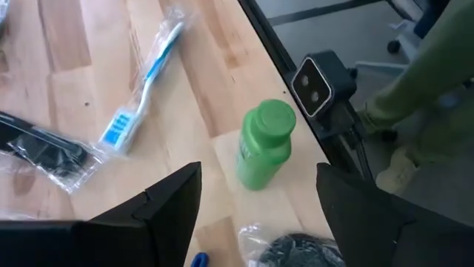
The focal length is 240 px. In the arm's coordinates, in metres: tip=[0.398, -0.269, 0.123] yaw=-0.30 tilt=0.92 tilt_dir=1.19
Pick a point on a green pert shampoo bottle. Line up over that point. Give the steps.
Green pert shampoo bottle: pixel (264, 144)
Spot straight below the gripper: (238, 225)
Offset right in the picture: about 0.006 m
Offset up in the picture: about 0.024 m
Picture right, in the arm's axes = (cos(yaw), sin(yaw)) = (cos(-0.30), sin(-0.30)) = (0.955, -0.296)
Picture up, in the arm's axes = (-sin(yaw), cos(yaw)) = (0.296, 0.955)
Move = offset right * picture right + offset up * picture up = 0.006 * (0.955, -0.296) + 0.024 * (0.296, 0.955) = (0.013, 0.021) m
Target = tip + move = (0.398, -0.269) + (0.013, 0.021) = (0.411, -0.248) m
Distance to move = sqrt(0.013^2 + 0.021^2) = 0.025 m
Lined up before moving (within 0.02 m)? 0.025 >= 0.02, so no
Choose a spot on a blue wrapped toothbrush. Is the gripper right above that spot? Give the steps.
Blue wrapped toothbrush: pixel (141, 81)
Spot straight below the gripper: (238, 225)
Offset right in the picture: about -0.103 m
Offset up in the picture: about 0.137 m
Picture right, in the arm's axes = (cos(yaw), sin(yaw)) = (cos(-0.30), sin(-0.30)) = (0.955, -0.296)
Picture up, in the arm's axes = (-sin(yaw), cos(yaw)) = (0.296, 0.955)
Move = offset right * picture right + offset up * picture up = -0.103 * (0.955, -0.296) + 0.137 * (0.296, 0.955) = (-0.058, 0.161) m
Target = tip + move = (0.398, -0.269) + (-0.058, 0.161) = (0.340, -0.108) m
Distance to move = sqrt((-0.058)^2 + 0.161^2) = 0.171 m
Lined up (within 0.02 m)? 0.171 >= 0.02, so no
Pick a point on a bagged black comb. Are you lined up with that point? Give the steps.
Bagged black comb: pixel (41, 148)
Spot straight below the gripper: (238, 225)
Offset right in the picture: about -0.170 m
Offset up in the picture: about 0.056 m
Picture right, in the arm's axes = (cos(yaw), sin(yaw)) = (cos(-0.30), sin(-0.30)) = (0.955, -0.296)
Picture up, in the arm's axes = (-sin(yaw), cos(yaw)) = (0.296, 0.955)
Move = offset right * picture right + offset up * picture up = -0.170 * (0.955, -0.296) + 0.056 * (0.296, 0.955) = (-0.146, 0.104) m
Target = tip + move = (0.398, -0.269) + (-0.146, 0.104) = (0.252, -0.165) m
Distance to move = sqrt((-0.146)^2 + 0.104^2) = 0.179 m
Lined up (within 0.02 m)? 0.179 >= 0.02, so no
